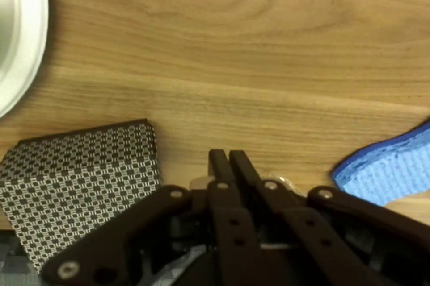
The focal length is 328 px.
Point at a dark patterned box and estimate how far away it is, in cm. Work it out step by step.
Position in the image: (83, 178)
Opposite edges: (9, 220), (149, 123)
Size in the image = sqrt((149 - 9)^2 + (220 - 123)^2) = 170 px
True size ≈ 12.4 cm
Distance = focal length * true size / size in the image = 328 * 12.4 / 170 = 23.9 cm
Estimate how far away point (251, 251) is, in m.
0.085
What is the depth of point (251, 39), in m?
0.254
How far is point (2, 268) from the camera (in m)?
0.386
